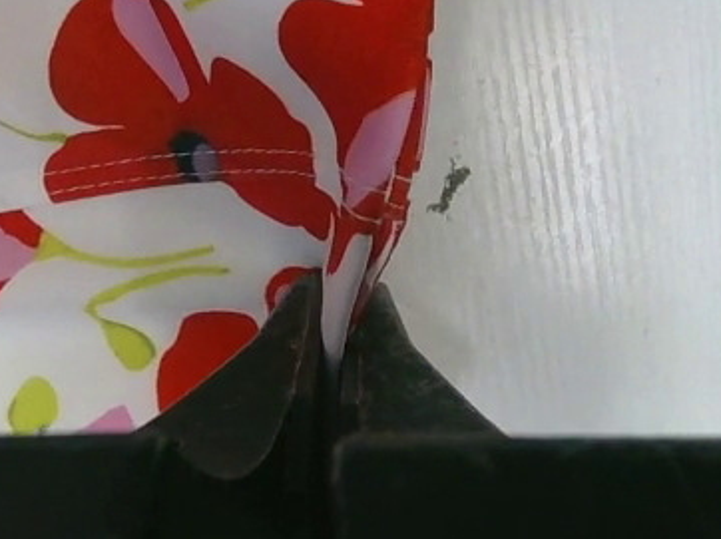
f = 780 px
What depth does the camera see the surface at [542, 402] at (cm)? 17.8
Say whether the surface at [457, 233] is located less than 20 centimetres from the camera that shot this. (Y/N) Y.
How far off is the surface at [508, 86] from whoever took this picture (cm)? 15.2
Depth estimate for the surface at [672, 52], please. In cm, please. 15.1
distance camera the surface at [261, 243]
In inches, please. 6.2
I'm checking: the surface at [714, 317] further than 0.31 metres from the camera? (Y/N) N.
